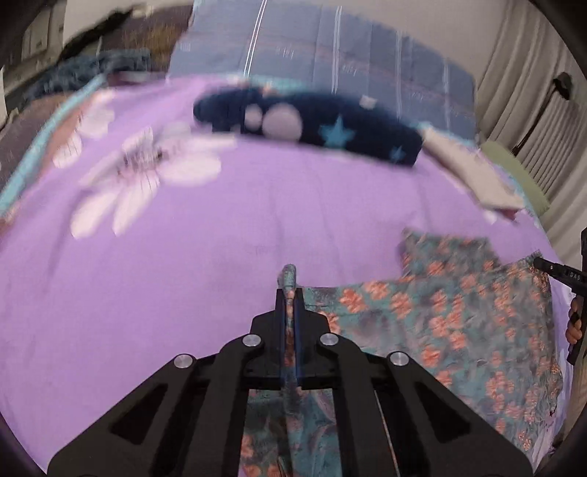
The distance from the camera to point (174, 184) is 0.202m.
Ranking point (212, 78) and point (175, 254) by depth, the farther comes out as point (212, 78).
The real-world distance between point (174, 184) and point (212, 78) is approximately 0.420m.
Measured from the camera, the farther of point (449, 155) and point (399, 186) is point (449, 155).
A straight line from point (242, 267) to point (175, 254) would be 0.053m long.
